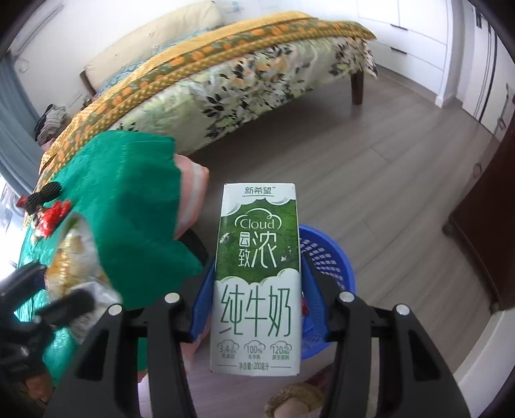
Before I do anything, I need to know how wide the milk carton at x=256, y=325 is.
A: 46 mm
B: 26 mm
=> A
what is distance of the blue basket at x=330, y=258 to the camera
A: 364 mm
B: 647 mm
C: 205 mm
=> A
What's the depth of the milk carton at x=256, y=325 in this frame?
A: 159 mm
B: 88 mm
=> B
